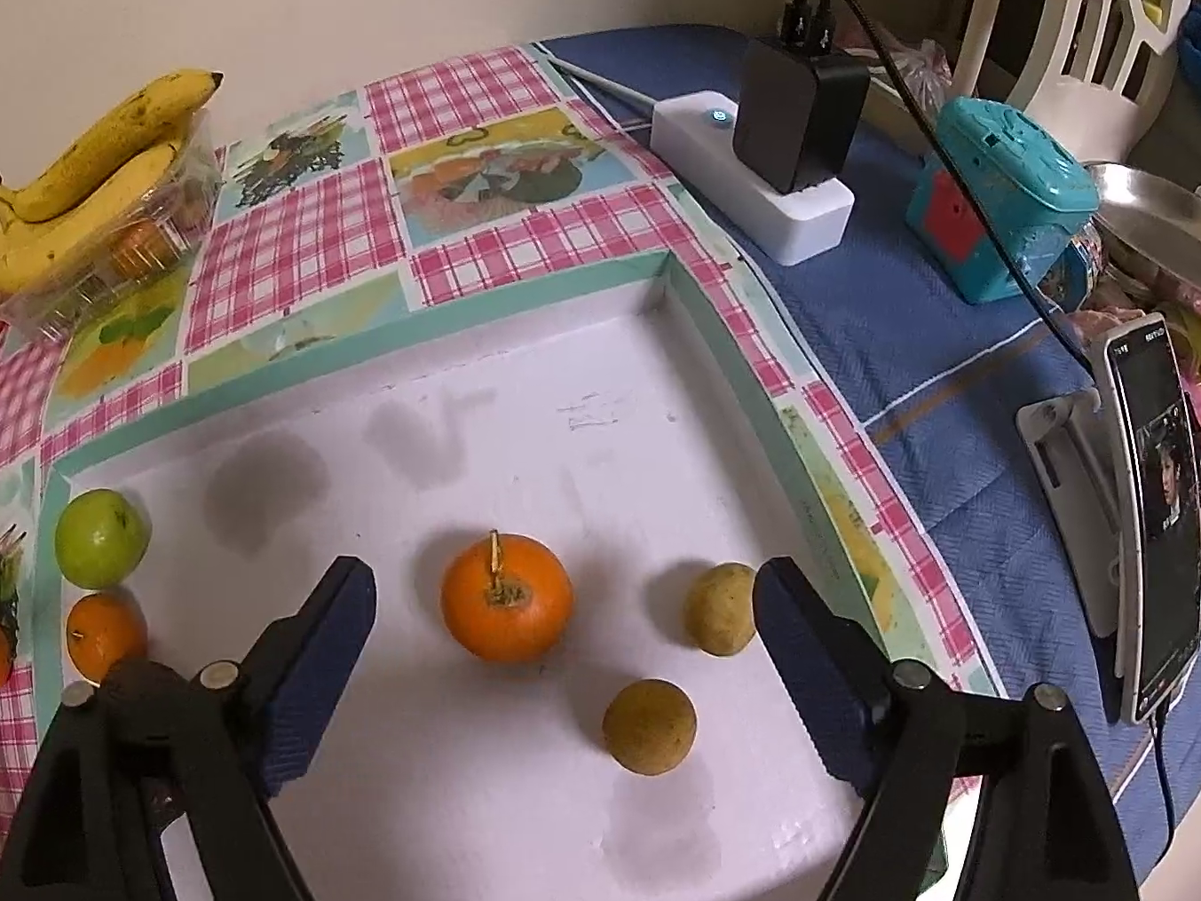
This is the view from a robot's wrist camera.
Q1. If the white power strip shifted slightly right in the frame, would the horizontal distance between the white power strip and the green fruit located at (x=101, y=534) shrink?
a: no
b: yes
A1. a

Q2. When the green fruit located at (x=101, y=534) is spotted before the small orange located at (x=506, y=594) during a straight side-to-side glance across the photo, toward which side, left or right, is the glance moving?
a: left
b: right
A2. b

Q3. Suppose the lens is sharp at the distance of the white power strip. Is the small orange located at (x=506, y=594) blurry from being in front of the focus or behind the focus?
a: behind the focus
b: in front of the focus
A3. b

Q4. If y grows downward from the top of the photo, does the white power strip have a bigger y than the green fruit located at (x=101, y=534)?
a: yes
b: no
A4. b

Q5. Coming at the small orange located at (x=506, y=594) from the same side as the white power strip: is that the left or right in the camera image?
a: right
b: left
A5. a

